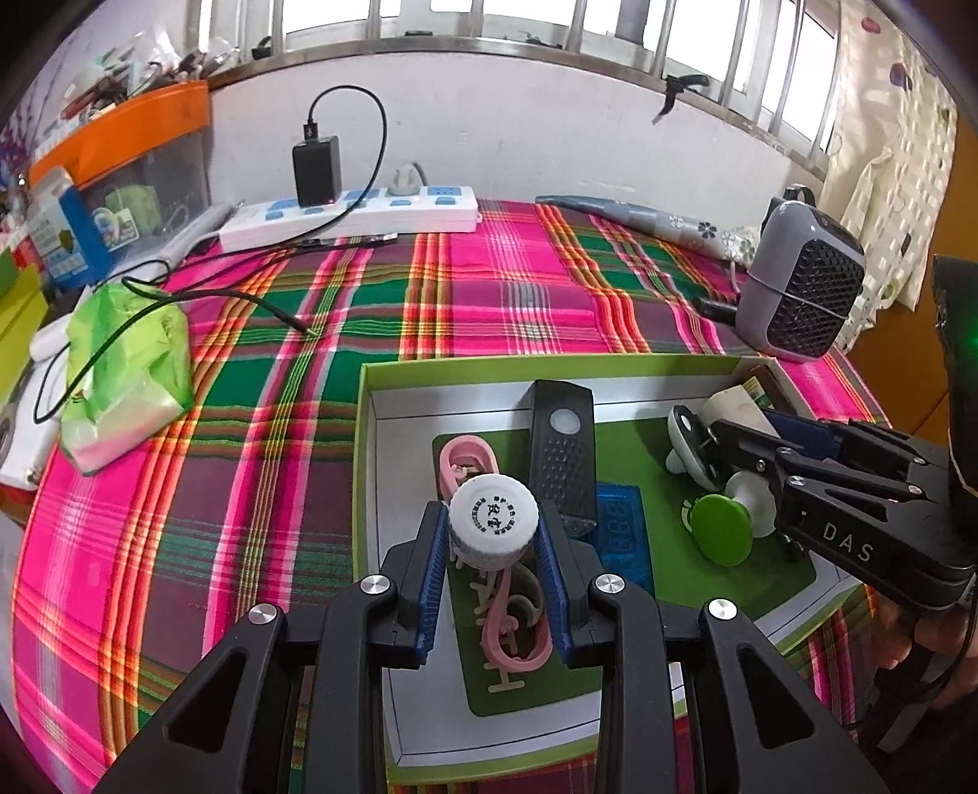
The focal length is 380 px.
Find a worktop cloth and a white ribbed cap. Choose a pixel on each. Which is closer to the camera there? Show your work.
Worktop cloth: at (249, 524), depth ~ 13.0 cm
White ribbed cap: at (494, 513), depth ~ 10.9 cm
Compare the depths: 10.9 < 13.0
Closer to the camera: white ribbed cap
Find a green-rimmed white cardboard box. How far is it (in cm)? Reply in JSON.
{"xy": [412, 404], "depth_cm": 16.4}
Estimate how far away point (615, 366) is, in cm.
16.8
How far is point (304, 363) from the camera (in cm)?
18.9
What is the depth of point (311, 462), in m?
0.152
